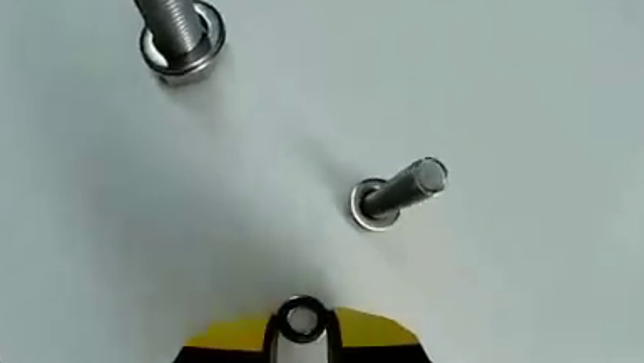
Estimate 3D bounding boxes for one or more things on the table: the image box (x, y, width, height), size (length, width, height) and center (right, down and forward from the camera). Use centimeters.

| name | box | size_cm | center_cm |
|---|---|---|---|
| silver metal bolt | [350, 157, 98, 74] | [1.9, 1.4, 6.0] | [2.1, 0.5, 10.7] |

